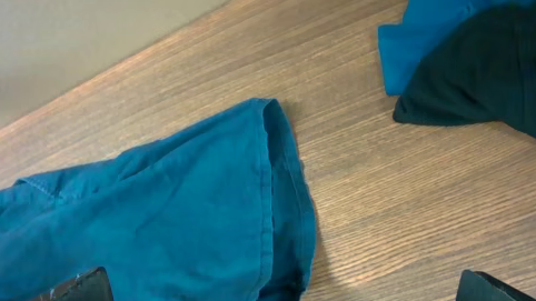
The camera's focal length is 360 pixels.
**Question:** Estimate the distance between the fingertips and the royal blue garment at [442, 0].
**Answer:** 0.361 meters.

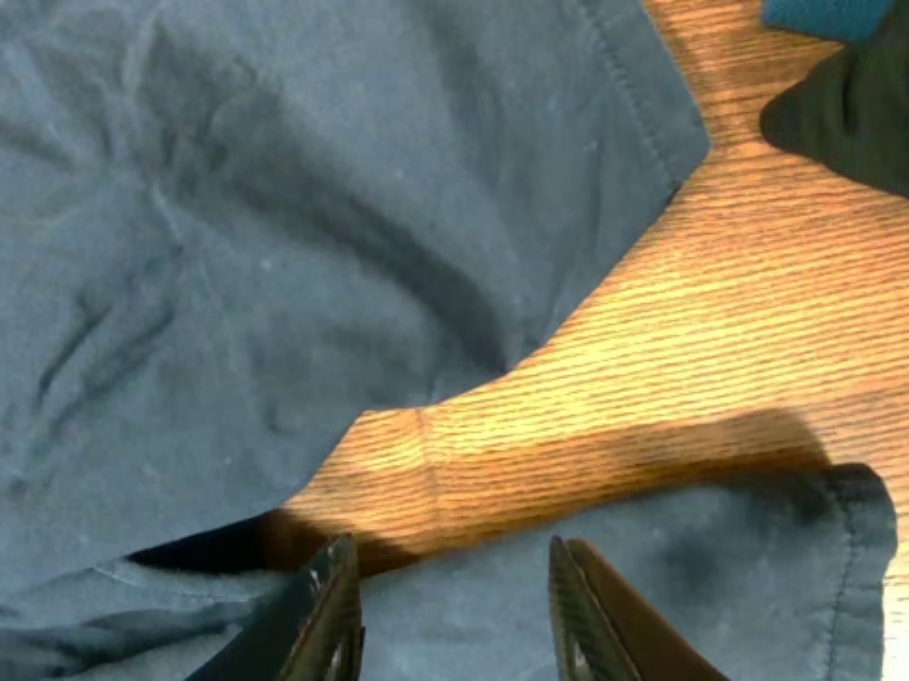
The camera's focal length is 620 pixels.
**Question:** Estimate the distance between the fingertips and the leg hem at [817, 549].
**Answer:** 0.114 meters.

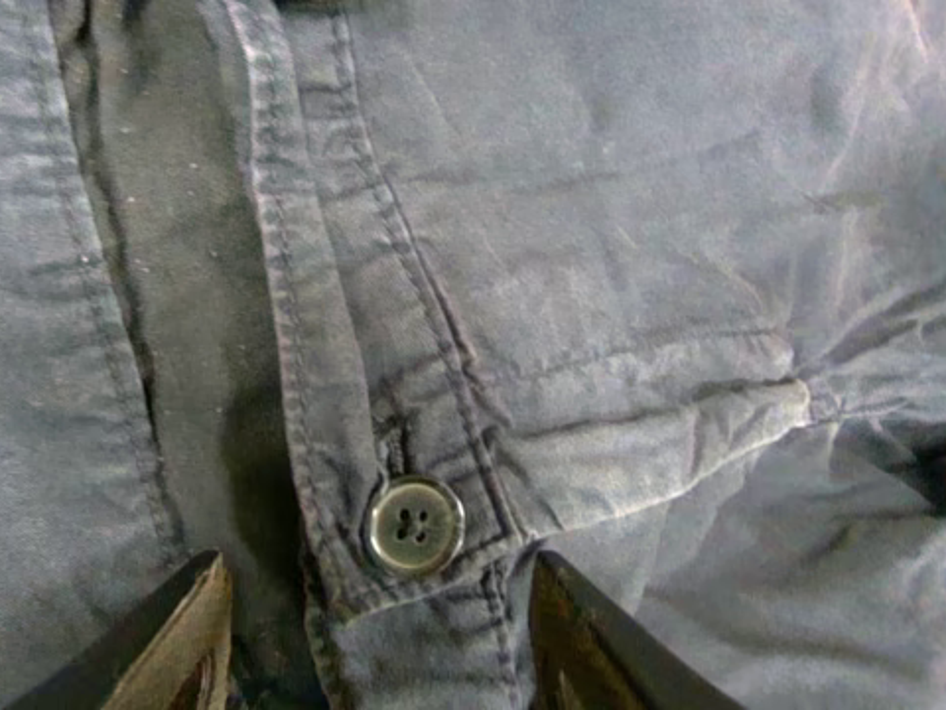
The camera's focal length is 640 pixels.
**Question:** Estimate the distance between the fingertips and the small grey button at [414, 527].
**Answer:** 0.016 meters.

